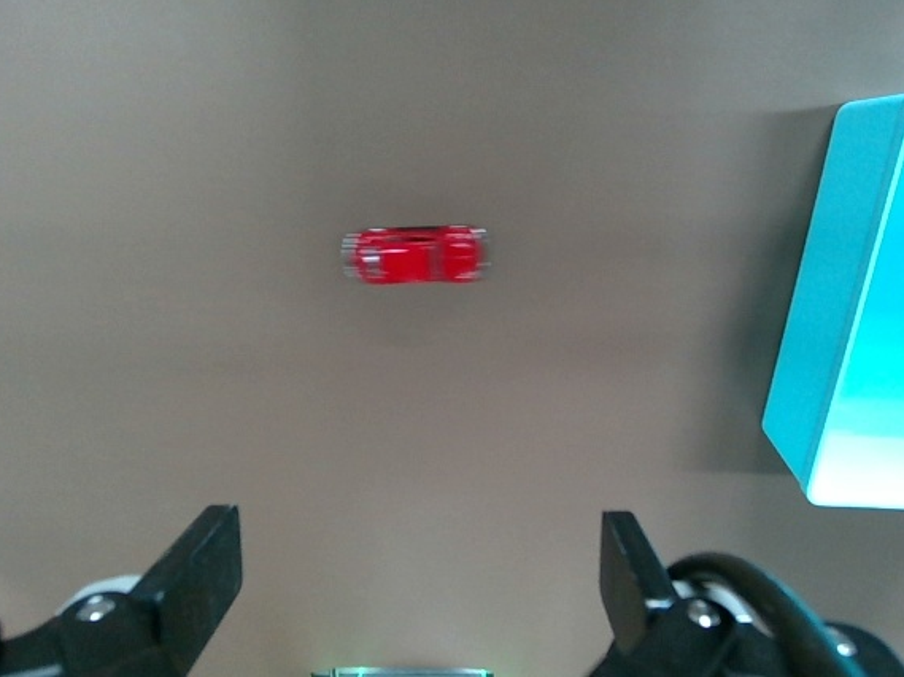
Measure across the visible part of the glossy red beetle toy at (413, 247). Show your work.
Physical size: about 4.4 cm
Endpoints: (413, 228), (415, 282)
Size in pixels = sqrt((415 - 413)^2 + (282 - 228)^2) = 54 px
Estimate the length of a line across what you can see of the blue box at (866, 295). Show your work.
Physical size: about 32.6 cm
Endpoints: (866, 100), (866, 506)
Size in pixels = 506 - 100 = 406 px
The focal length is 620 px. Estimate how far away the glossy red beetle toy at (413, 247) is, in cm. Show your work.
Depth = focal length * physical size / size in pixels = 620 * 4.4 / 54 = 50.5 cm
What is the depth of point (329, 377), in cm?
55.3
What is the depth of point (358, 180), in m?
0.502
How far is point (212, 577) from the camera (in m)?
0.133
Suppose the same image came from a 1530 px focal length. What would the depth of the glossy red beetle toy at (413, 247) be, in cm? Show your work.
Depth = focal length * physical size / size in pixels = 1530 * 4.4 / 54 = 124.7 cm
